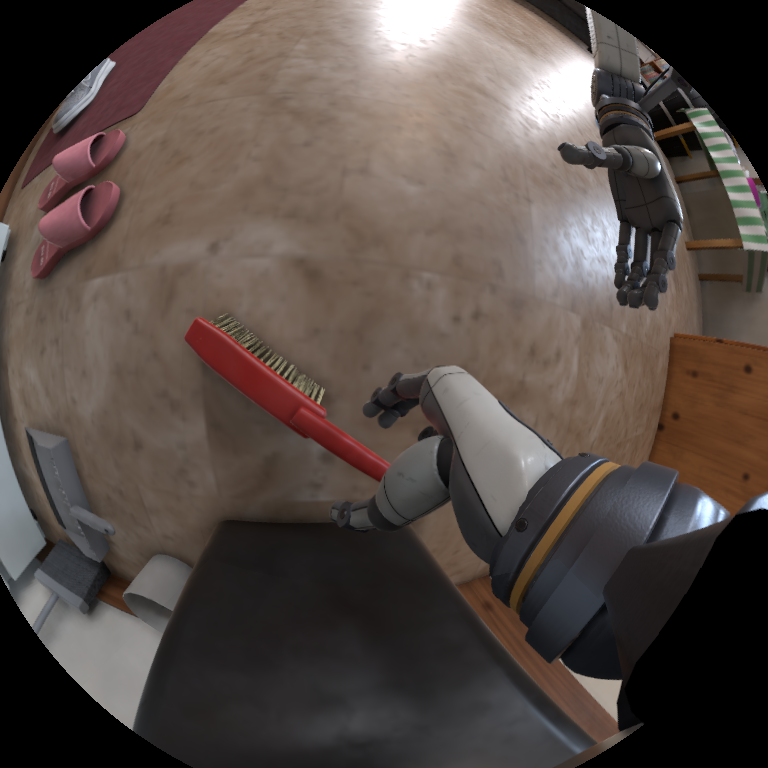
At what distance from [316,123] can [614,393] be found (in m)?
0.819

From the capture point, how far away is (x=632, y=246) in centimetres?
43.3

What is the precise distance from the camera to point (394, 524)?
0.109 m

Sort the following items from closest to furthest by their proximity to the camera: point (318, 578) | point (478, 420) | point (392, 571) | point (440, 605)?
point (478, 420)
point (440, 605)
point (318, 578)
point (392, 571)

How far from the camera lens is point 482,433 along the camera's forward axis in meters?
0.084

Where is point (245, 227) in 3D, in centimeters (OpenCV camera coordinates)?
(-16.3, -18.4, 23.4)

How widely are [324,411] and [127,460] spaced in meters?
0.330

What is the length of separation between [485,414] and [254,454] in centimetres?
28.6

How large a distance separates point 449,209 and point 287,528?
1.593 ft

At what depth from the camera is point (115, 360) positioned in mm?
210

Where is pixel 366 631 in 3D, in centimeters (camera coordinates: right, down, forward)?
(-1.5, 21.7, 15.2)

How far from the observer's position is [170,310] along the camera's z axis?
0.743ft

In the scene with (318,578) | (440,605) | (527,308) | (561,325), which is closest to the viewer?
(440,605)

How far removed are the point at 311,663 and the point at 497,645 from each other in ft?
0.523

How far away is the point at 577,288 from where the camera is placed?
0.376 m

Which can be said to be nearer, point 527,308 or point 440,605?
point 440,605

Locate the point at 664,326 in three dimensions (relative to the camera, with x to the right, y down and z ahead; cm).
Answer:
(110.5, -22.7, 56.3)

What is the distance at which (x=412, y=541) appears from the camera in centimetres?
29.1

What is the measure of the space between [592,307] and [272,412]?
1.943 feet

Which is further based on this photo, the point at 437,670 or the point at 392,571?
the point at 392,571

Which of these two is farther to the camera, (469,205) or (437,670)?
(469,205)

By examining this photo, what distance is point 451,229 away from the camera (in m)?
0.297

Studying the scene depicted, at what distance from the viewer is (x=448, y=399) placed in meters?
0.111
